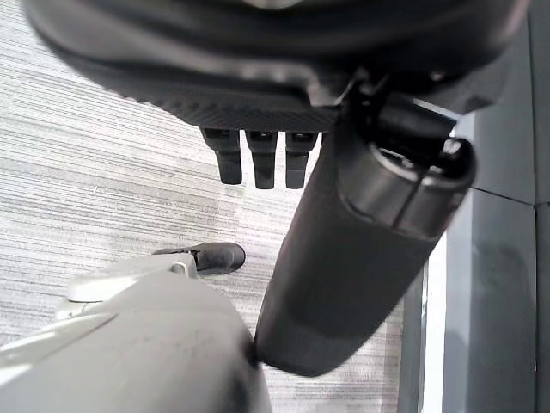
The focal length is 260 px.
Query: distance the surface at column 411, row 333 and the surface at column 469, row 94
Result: 744mm
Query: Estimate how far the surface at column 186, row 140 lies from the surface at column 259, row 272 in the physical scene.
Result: 329mm
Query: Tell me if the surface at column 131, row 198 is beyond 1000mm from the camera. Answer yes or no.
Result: No.
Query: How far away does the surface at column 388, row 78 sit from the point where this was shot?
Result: 48mm, roughly.
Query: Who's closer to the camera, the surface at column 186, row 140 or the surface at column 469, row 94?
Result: The surface at column 469, row 94, I think.
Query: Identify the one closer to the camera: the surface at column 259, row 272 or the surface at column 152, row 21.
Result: The surface at column 152, row 21, it seems.
